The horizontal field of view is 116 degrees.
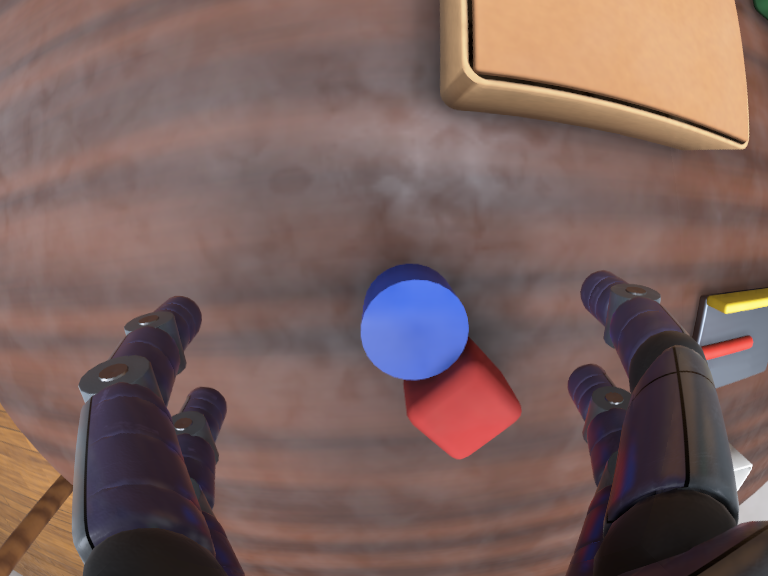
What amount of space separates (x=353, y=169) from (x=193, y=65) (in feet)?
0.391

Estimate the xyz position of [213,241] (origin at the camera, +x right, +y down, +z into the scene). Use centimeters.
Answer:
(-10.1, -2.7, 20.8)

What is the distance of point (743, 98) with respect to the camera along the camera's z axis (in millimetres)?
124

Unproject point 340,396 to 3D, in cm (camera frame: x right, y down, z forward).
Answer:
(-2.8, 7.0, 23.7)

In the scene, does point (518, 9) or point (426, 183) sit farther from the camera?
point (426, 183)

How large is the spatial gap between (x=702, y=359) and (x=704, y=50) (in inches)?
6.91

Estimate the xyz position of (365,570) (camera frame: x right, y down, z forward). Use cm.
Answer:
(-1.8, 27.3, 29.6)

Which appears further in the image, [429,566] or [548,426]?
[429,566]

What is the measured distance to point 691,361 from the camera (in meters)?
0.063

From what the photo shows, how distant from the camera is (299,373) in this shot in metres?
0.232

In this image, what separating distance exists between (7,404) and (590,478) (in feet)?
1.912

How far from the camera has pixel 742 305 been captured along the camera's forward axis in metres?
0.193

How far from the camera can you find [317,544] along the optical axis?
283mm

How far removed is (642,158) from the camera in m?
0.196

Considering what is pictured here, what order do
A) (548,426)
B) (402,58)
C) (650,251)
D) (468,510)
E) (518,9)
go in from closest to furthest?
(518,9), (402,58), (650,251), (548,426), (468,510)

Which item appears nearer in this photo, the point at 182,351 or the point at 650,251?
the point at 182,351

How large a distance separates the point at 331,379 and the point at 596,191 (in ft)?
0.666

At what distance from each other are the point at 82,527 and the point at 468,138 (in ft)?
0.713

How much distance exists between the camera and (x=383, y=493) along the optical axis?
0.263 meters

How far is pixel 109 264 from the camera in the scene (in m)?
0.210

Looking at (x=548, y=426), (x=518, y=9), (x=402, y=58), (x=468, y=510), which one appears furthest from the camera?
(x=468, y=510)

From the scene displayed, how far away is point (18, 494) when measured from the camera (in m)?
1.310

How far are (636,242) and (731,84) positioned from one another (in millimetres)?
122
